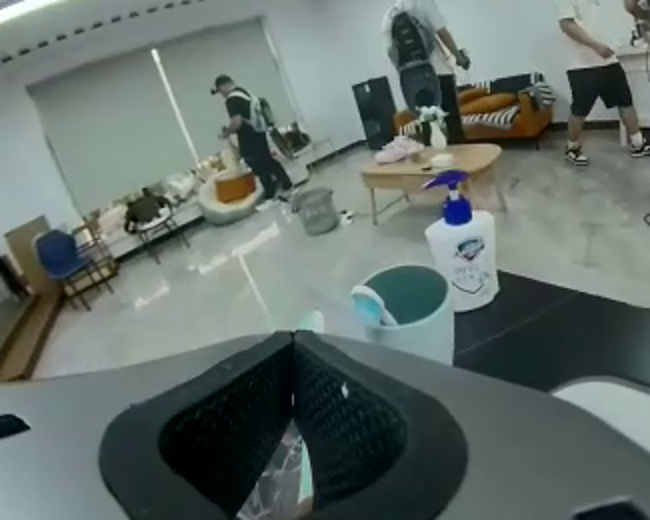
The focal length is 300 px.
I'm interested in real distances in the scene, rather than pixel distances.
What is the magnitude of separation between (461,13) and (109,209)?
15.853 feet

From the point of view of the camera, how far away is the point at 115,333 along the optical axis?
2007 mm

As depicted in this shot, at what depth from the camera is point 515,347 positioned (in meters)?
0.299

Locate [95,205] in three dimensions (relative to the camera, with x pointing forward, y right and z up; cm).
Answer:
(314.2, -287.4, 56.4)

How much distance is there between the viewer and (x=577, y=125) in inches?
72.80

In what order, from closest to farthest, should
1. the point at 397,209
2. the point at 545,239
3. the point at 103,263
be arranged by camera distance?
1. the point at 545,239
2. the point at 397,209
3. the point at 103,263

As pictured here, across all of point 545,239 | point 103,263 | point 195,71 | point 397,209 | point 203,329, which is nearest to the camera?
point 545,239

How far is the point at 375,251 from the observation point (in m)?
1.982

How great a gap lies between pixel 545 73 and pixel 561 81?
0.595 ft

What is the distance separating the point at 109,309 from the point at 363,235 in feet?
7.528

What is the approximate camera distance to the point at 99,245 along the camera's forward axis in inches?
112.70

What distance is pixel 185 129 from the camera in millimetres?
3496

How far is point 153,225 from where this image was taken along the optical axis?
3.063 metres

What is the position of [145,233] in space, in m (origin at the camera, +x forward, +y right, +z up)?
(3.022, -1.985, 0.230)

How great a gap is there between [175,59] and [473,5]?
371.5cm

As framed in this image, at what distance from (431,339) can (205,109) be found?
4281 millimetres

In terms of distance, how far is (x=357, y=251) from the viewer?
2.051m

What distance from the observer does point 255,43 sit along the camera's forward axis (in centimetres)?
358.7

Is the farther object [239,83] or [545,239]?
[239,83]

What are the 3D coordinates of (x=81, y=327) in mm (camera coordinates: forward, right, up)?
(2200, -2067, -686)

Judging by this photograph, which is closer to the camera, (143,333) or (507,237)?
(507,237)

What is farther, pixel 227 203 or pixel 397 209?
pixel 227 203

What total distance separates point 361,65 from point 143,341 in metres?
4.349
